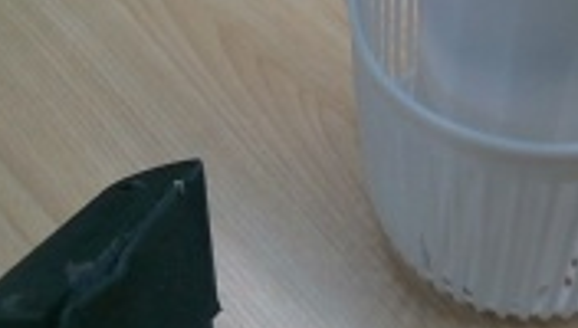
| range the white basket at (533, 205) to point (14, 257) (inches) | 7.1 |
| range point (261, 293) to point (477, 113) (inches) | 4.1 |
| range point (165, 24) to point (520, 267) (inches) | 8.4 |
